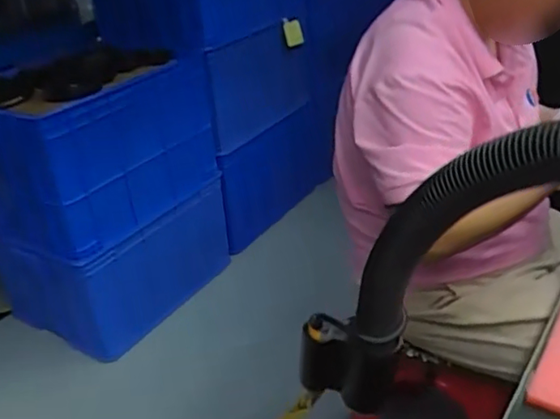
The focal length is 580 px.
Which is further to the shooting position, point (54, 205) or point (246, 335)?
point (246, 335)

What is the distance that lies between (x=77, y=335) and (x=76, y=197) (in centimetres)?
51.9

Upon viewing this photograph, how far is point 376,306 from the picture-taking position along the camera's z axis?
0.375 m

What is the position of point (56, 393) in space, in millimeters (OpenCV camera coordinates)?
(-616, 508, 1592)

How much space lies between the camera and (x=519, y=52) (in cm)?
86.2

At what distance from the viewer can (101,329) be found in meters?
1.614

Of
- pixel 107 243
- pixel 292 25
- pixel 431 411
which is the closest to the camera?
pixel 431 411

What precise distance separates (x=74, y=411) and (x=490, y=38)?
54.35 inches

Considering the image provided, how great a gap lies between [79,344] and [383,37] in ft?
4.229

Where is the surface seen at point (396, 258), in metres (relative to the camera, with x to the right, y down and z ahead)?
(0.069, 0.029, 0.346)

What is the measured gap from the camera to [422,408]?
1.067 m

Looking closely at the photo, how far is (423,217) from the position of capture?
31.3 cm

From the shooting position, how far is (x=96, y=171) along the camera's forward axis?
52.03 inches

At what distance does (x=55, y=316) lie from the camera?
1.621 m

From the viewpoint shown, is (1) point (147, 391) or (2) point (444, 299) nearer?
(2) point (444, 299)

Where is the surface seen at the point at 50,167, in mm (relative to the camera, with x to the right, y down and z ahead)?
(-510, -93, 1285)

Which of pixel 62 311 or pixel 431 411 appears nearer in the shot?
pixel 431 411

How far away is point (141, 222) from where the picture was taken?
59.22 inches

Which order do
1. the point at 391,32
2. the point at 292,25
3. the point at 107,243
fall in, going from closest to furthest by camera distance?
the point at 391,32
the point at 107,243
the point at 292,25

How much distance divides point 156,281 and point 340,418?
63.9 centimetres

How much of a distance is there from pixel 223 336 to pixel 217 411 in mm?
222

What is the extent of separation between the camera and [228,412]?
1598 millimetres

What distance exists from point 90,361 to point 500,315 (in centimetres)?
119.3
